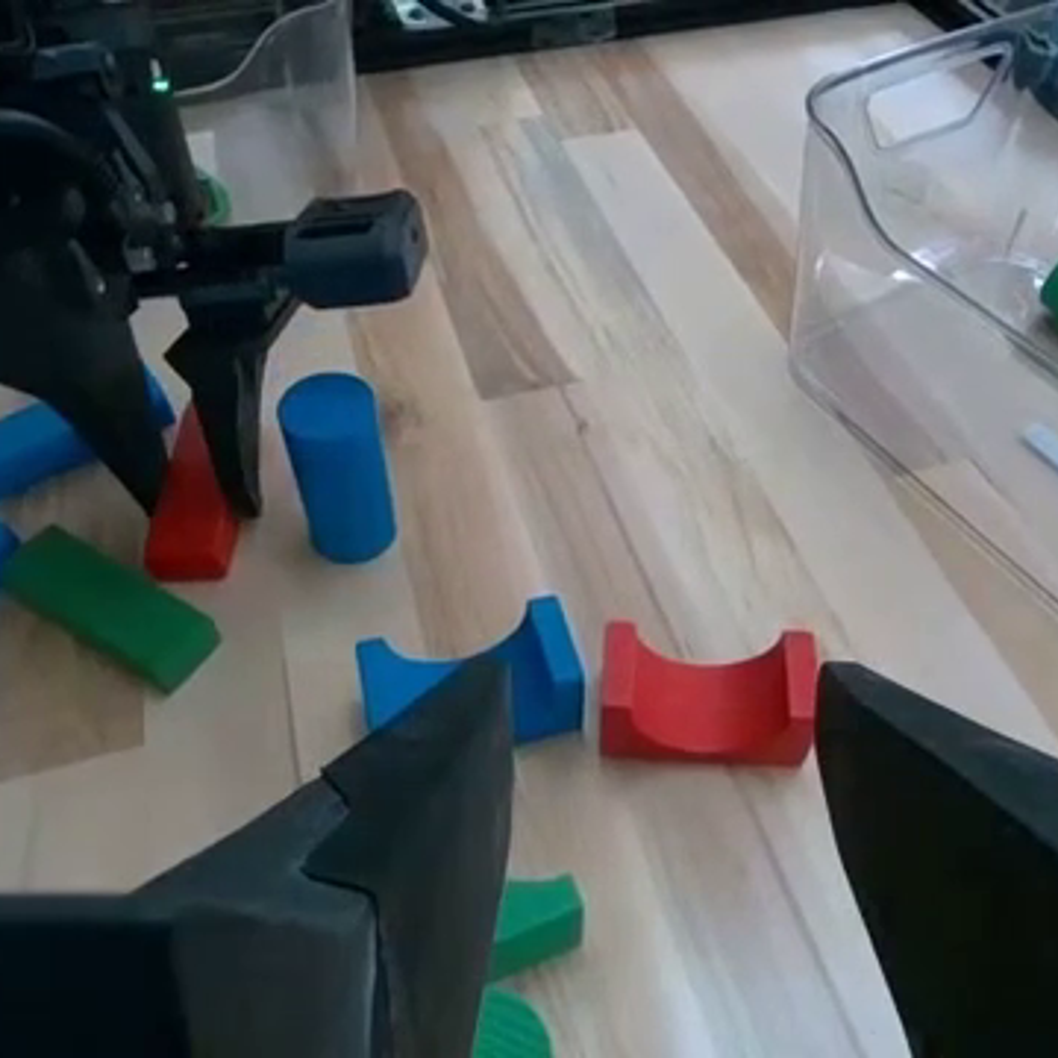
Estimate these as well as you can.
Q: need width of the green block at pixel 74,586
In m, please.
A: 0.027 metres.
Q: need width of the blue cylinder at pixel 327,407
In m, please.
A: 0.028 metres.
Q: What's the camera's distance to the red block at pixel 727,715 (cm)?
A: 27.9 centimetres.
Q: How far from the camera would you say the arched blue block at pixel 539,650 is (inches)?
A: 10.8 inches.
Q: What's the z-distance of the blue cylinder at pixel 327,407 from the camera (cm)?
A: 28.5 centimetres.
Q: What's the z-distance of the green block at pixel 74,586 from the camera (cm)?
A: 30.1 centimetres.
